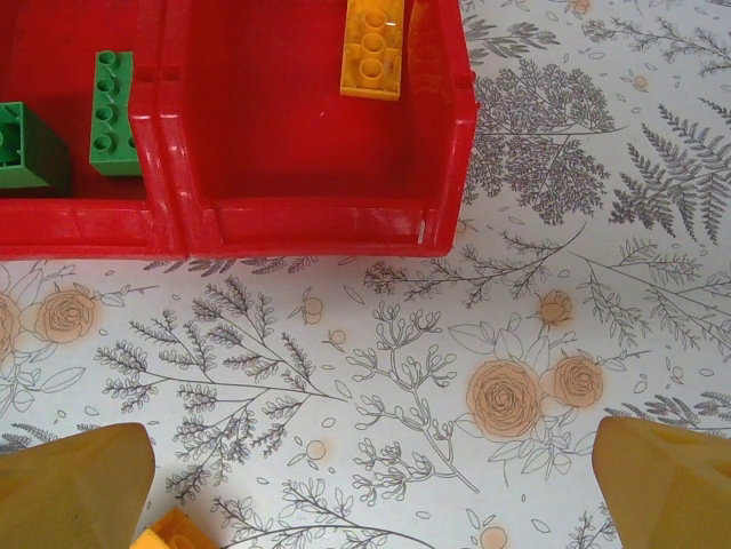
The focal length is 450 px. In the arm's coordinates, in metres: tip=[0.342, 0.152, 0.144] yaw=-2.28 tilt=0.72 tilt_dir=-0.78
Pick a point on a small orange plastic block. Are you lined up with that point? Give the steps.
Small orange plastic block: at (374, 22)
Spot straight below the gripper: (355, 421)
Error right in the image ≈ 0.010 m
Error up in the image ≈ 0.209 m
Image right, in the arm's axes = (cos(yaw), sin(yaw)) = (cos(-2.28), sin(-2.28)) = (-0.651, -0.759)
Image up, in the arm's axes = (-sin(yaw), cos(yaw)) = (0.759, -0.651)
Move = error right · image right + error up · image up = 0.010 · (-0.651, -0.759) + 0.209 · (0.759, -0.651) = (0.152, -0.144) m
Goal = tip + move = (0.342, 0.152) + (0.152, -0.144) = (0.494, 0.008) m
Distance to move = √(0.152² + (-0.144)²) = 0.209 m
Lined up (within 0.02 m)? 0.209 ≥ 0.02, so no
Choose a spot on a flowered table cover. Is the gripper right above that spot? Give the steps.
Flowered table cover: at (351, 403)
Spot straight below the gripper: (355, 421)
Error right in the image ≈ -0.002 m
Error up in the image ≈ 0.009 m
Image right, in the arm's axes = (cos(yaw), sin(yaw)) = (cos(-2.28), sin(-2.28)) = (-0.651, -0.759)
Image up, in the arm's axes = (-sin(yaw), cos(yaw)) = (0.759, -0.651)
Move = error right · image right + error up · image up = -0.002 · (-0.651, -0.759) + 0.009 · (0.759, -0.651) = (0.008, -0.004) m
Goal = tip + move = (0.342, 0.152) + (0.008, -0.004) = (0.350, 0.148) m
Distance to move = √(0.008² + (-0.004)²) = 0.009 m
Lined up (within 0.02 m)? 0.009 < 0.02, so yes
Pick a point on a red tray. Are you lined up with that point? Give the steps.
Red tray: at (282, 166)
Spot straight below the gripper: (355, 421)
Error right in the image ≈ -0.040 m
Error up in the image ≈ 0.132 m
Image right, in the arm's axes = (cos(yaw), sin(yaw)) = (cos(-2.28), sin(-2.28)) = (-0.651, -0.759)
Image up, in the arm's axes = (-sin(yaw), cos(yaw)) = (0.759, -0.651)
Move = error right · image right + error up · image up = -0.040 · (-0.651, -0.759) + 0.132 · (0.759, -0.651) = (0.126, -0.056) m
Goal = tip + move = (0.342, 0.152) + (0.126, -0.056) = (0.468, 0.096) m
Distance to move = √(0.126² + (-0.056)²) = 0.138 m
Lined up (within 0.02 m)? 0.138 ≥ 0.02, so no
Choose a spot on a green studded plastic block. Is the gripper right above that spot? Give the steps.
Green studded plastic block: at (112, 154)
Spot straight below the gripper: (355, 421)
Error right in the image ≈ -0.118 m
Error up in the image ≈ 0.125 m
Image right, in the arm's axes = (cos(yaw), sin(yaw)) = (cos(-2.28), sin(-2.28)) = (-0.651, -0.759)
Image up, in the arm's axes = (-sin(yaw), cos(yaw)) = (0.759, -0.651)
Move = error right · image right + error up · image up = -0.118 · (-0.651, -0.759) + 0.125 · (0.759, -0.651) = (0.172, 0.008) m
Goal = tip + move = (0.342, 0.152) + (0.172, 0.008) = (0.514, 0.160) m
Distance to move = √(0.172² + 0.008²) = 0.172 m
Lined up (within 0.02 m)? 0.172 ≥ 0.02, so no
